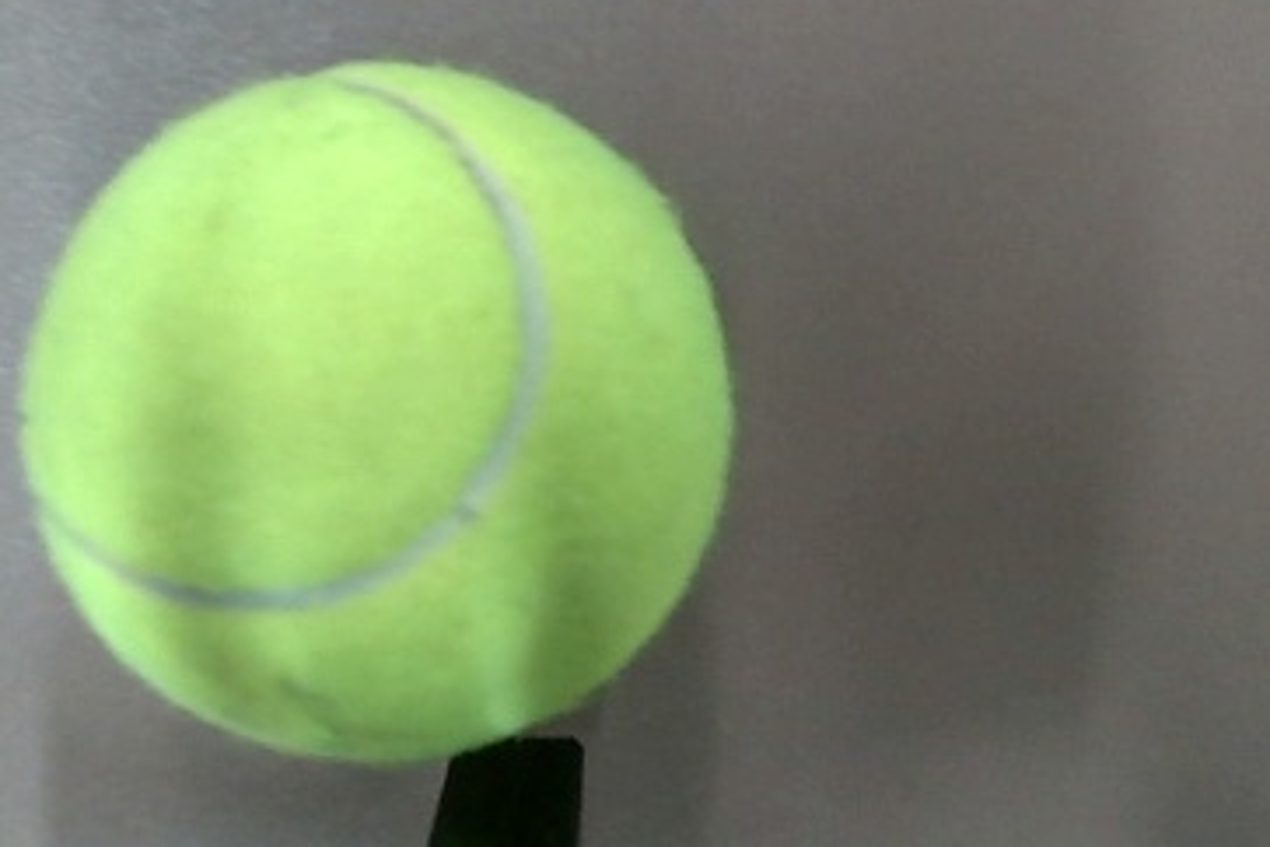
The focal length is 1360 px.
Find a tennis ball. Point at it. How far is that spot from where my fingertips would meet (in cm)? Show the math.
Where the fingertips would meet: pixel (513, 815), depth: about 16.4 cm
Tennis ball: pixel (372, 376), depth: about 10.0 cm
Ahead = object depth - fingertip depth = 10.0 - 16.4 = -6.4 cm
Right of the fingertips: about -0.6 cm
Down from the fingertips: about -5.7 cm
Distance = sqrt(ahead^2 + right^2 + down^2) = sqrt((-6.4)^2 + (-0.6)^2 + (-5.7)^2) = 8.6 cm
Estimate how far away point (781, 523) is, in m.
0.16
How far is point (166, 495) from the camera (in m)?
0.10
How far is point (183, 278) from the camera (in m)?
0.10
